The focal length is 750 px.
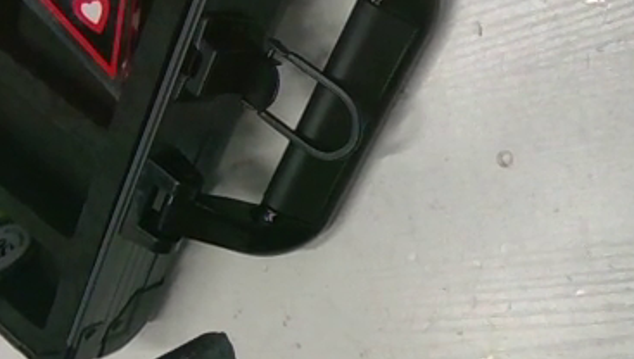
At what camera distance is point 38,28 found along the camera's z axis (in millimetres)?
316

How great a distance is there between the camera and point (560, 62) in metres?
0.251

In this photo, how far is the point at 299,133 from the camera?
28.4 cm

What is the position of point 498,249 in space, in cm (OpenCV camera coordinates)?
(6.8, 2.6, 27.5)

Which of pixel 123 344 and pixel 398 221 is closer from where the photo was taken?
pixel 398 221

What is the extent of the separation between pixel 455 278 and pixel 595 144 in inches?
3.01

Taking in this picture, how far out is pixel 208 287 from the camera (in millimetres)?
359

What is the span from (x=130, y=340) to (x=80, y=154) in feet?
0.305

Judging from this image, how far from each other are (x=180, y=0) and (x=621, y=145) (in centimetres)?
15.5

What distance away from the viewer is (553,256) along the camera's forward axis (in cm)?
26.3

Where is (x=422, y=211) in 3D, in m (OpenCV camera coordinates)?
(0.041, 0.012, 0.290)

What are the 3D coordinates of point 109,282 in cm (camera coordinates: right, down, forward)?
(-8.3, 4.3, 32.6)

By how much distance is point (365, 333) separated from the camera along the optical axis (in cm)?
31.5

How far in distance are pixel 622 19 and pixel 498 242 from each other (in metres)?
0.090

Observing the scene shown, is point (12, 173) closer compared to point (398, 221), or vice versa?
point (398, 221)

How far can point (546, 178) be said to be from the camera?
260 millimetres

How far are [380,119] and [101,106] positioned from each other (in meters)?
0.105

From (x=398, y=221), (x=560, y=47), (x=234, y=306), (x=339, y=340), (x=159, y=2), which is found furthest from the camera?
(x=234, y=306)

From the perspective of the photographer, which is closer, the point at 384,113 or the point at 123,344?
the point at 384,113

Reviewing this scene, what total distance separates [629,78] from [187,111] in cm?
15.9

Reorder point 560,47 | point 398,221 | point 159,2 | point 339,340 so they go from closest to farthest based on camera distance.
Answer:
point 560,47
point 159,2
point 398,221
point 339,340

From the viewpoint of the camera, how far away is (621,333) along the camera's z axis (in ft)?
0.829

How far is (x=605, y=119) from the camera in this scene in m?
0.245
